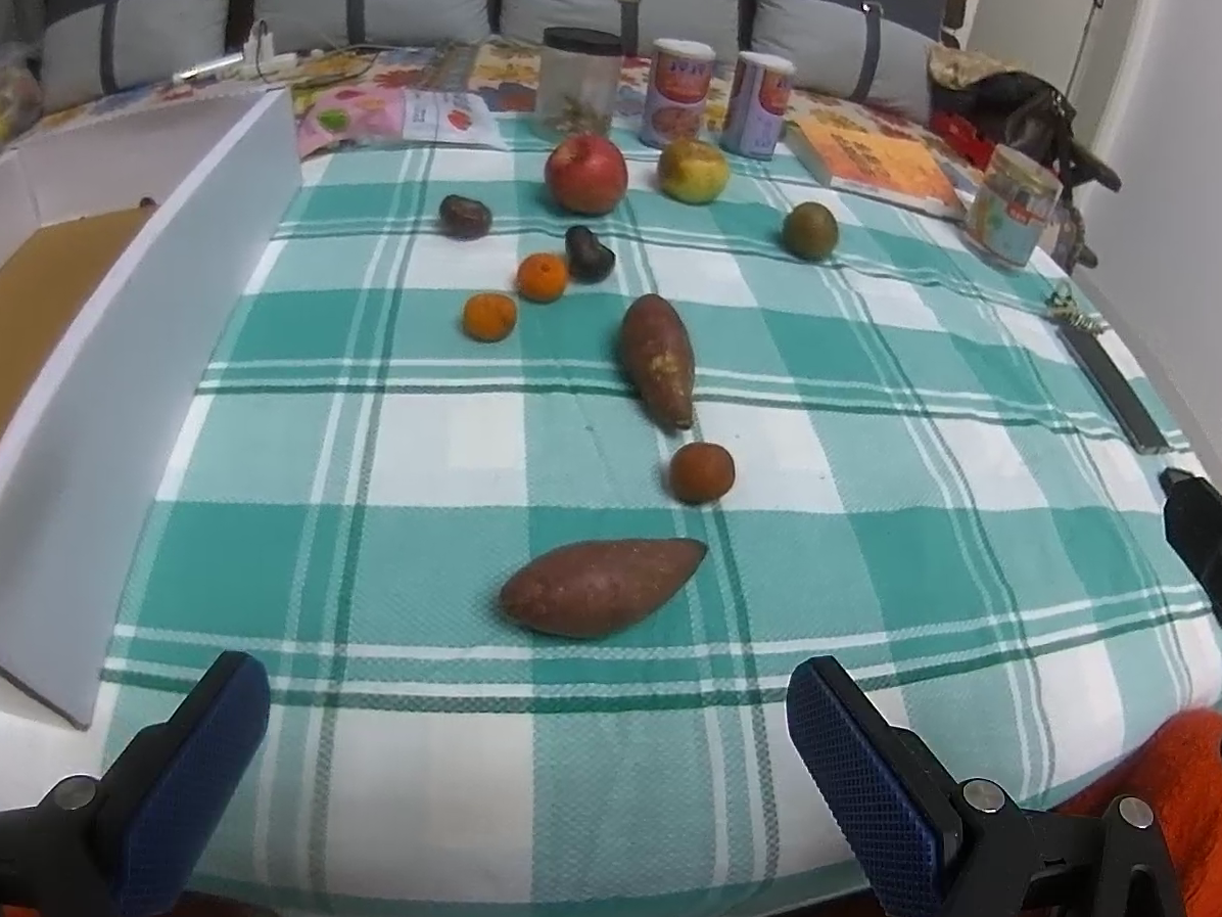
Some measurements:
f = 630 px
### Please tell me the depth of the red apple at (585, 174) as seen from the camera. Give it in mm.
441 mm.

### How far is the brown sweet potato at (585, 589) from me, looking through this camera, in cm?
23.7 cm.

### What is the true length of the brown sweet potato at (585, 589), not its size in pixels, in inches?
It's about 2.9 in long.

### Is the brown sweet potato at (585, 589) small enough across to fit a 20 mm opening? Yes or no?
No

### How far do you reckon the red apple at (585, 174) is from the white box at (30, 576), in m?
Roughly 0.440 m in a straight line.

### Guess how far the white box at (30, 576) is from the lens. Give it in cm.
I'd say 17.7 cm.

